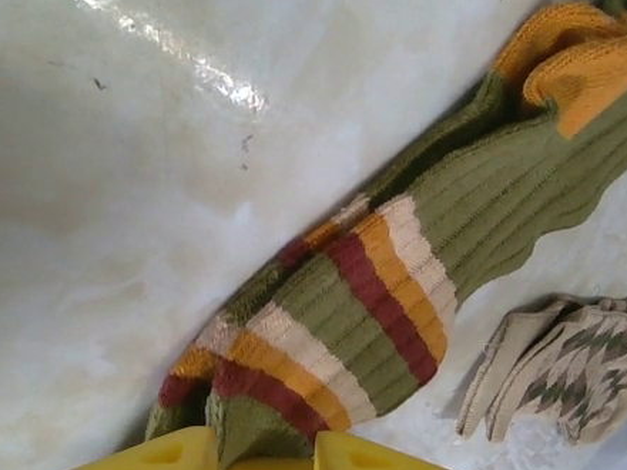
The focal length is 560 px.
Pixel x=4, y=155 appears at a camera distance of 92 mm.
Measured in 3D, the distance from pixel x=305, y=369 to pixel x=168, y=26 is 102 mm.
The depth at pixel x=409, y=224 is 161 mm.
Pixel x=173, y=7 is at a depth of 98 mm.
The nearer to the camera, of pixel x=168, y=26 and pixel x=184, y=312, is pixel x=168, y=26.
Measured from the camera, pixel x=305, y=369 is 162 mm away.
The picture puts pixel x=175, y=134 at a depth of 111 mm.
